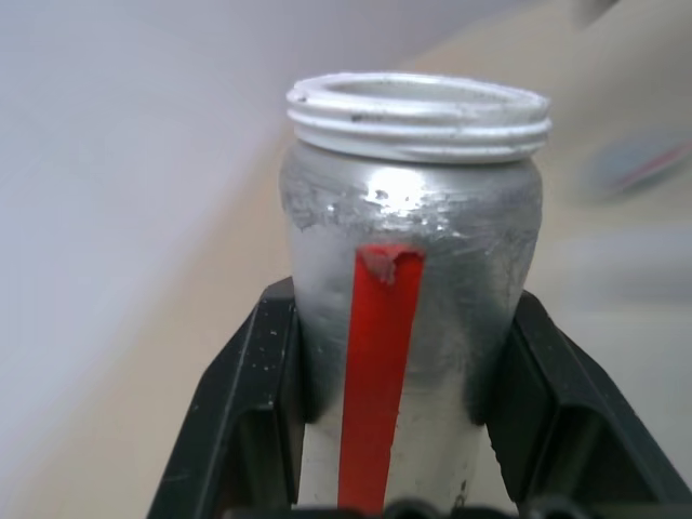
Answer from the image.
Could you work out the distance between pixel (400, 482) and pixel (322, 328)?
Options: 0.034 meters | 0.058 meters
0.034 meters
So is pixel (322, 233) further from the camera than 0.1 meters, would you say?
Options: Yes | No
No
Say the depth of pixel (327, 421).
Options: 0.153 meters | 0.076 meters | 0.038 meters
0.076 meters
What is the distance between pixel (322, 233) and pixel (496, 389), measured point to point?
Options: 0.072 meters | 0.043 meters
0.043 meters
What distance is pixel (400, 482) from the camera at?
Options: 0.039 meters | 0.077 meters
0.077 meters
Along the viewing direction, how far away is pixel (322, 328)?
Options: 0.124 meters | 0.068 meters
0.068 meters
Estimate, in the real 3D scene, the distance from pixel (456, 374) to pixel (327, 421).
Options: 0.015 meters | 0.025 meters
0.025 meters
